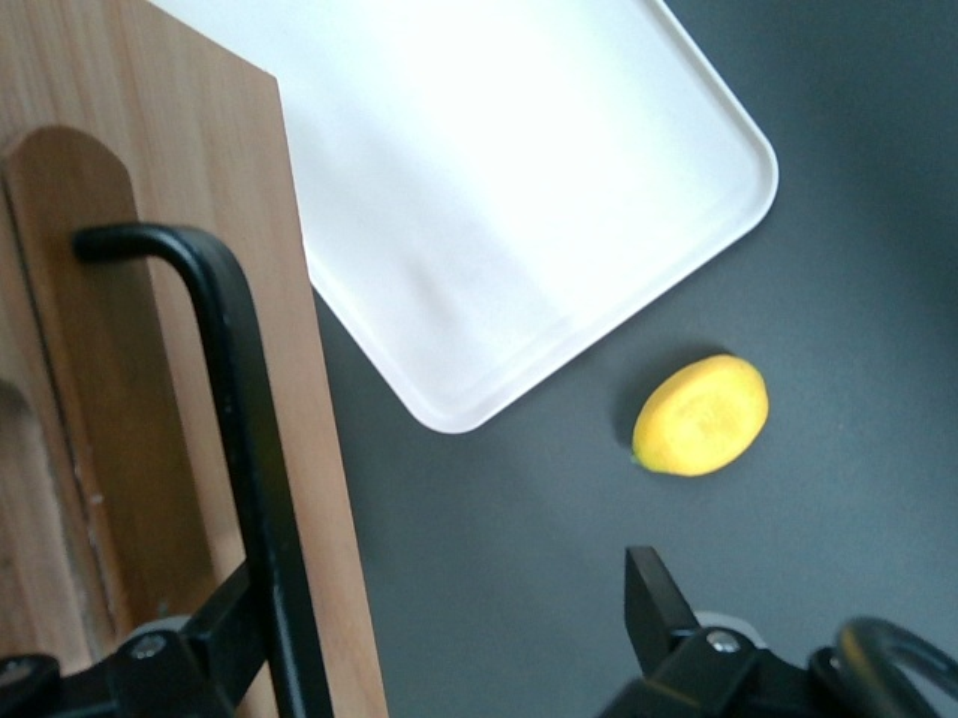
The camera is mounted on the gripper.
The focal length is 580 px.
A sideways reach starts at the thin black bar handle and ends at the yellow lemon. Which image direction is that, left or right?
right
Sliding the thin black bar handle straight sideways out of the frame, which way is the shorter trip, left or right?
left
If only the left half of the picture were kept, would the yellow lemon be cropped out?
yes
